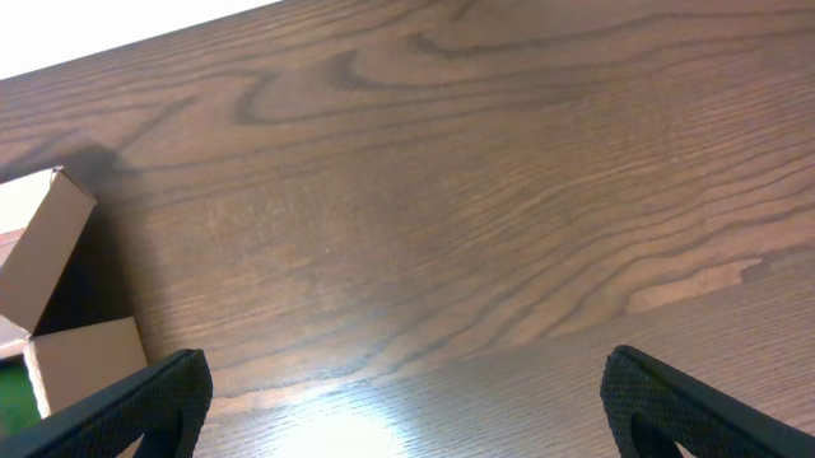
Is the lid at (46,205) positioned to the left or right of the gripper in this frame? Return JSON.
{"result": "left"}
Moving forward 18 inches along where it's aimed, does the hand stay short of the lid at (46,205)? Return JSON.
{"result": false}
